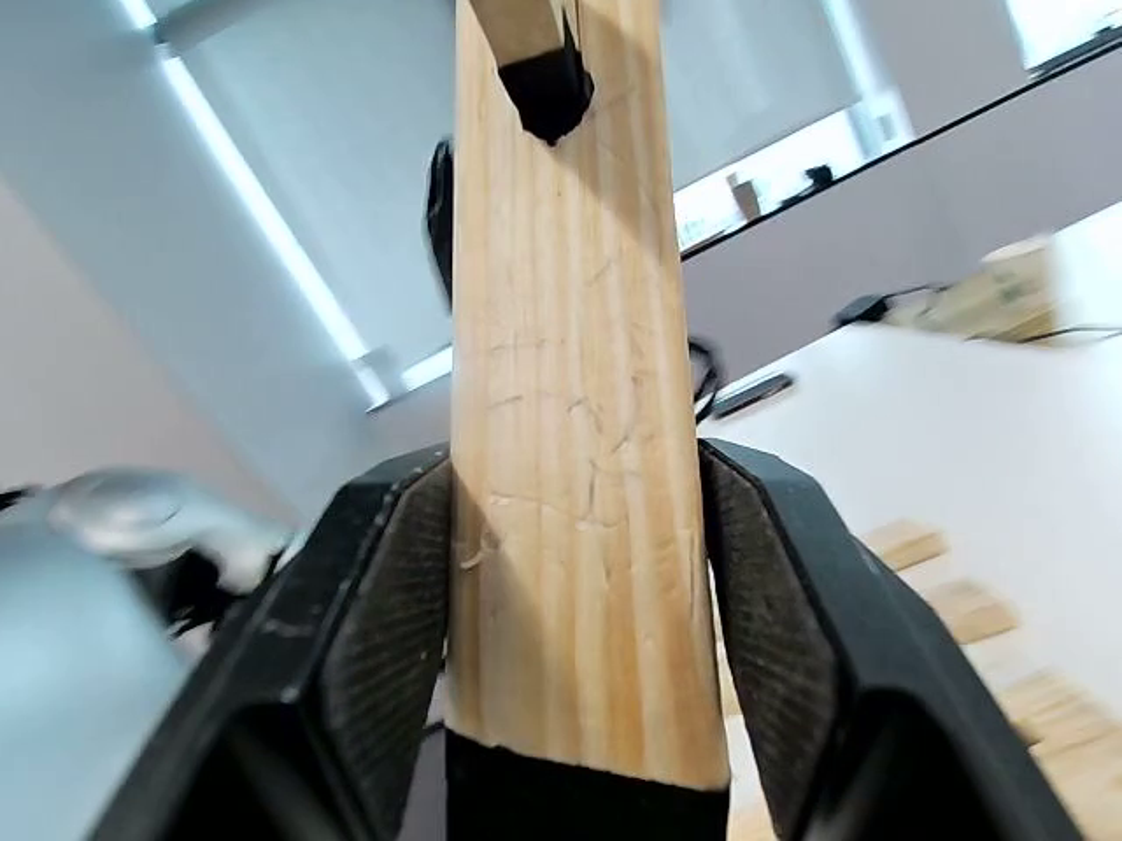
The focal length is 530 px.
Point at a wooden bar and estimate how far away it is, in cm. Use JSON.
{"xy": [582, 664], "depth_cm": 7.6}
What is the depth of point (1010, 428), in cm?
48.4
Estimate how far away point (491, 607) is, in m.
0.081
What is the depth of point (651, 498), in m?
0.080
